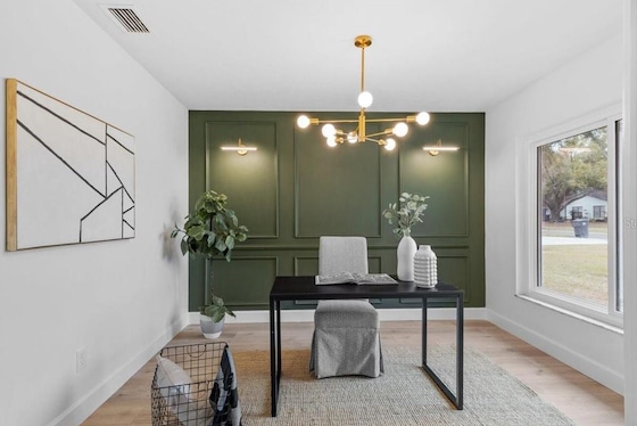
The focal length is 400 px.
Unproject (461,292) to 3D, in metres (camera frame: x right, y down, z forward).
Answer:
(0.88, 0.49, 2.47)

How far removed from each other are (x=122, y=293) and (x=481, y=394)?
104 inches

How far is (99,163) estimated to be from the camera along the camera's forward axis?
2.58 m

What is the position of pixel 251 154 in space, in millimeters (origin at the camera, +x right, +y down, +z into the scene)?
(-782, -684, 4750)

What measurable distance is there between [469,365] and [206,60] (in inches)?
127

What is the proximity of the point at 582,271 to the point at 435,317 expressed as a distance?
5.97ft

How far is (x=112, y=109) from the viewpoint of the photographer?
2.83m

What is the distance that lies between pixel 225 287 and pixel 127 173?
2084 millimetres

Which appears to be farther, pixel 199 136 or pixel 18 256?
pixel 199 136

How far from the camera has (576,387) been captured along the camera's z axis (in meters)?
2.84

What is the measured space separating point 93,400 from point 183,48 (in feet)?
8.14

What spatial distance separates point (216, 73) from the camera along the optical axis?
3528mm

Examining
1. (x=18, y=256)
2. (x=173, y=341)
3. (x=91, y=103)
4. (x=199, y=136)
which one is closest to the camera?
(x=18, y=256)

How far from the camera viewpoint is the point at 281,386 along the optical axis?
2.86 m

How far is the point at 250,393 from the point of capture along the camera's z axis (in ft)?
9.09

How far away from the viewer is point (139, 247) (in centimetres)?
328

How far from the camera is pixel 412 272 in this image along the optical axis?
9.29 ft

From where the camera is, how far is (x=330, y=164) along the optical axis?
480cm

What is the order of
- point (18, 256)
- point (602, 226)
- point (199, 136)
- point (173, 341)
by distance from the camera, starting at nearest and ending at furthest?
point (18, 256)
point (602, 226)
point (173, 341)
point (199, 136)

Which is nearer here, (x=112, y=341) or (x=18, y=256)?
(x=18, y=256)

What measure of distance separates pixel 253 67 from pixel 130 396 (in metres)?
2.66

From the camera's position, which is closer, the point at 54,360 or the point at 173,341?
the point at 54,360

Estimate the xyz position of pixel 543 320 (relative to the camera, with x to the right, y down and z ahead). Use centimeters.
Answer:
(205, 98, 367)
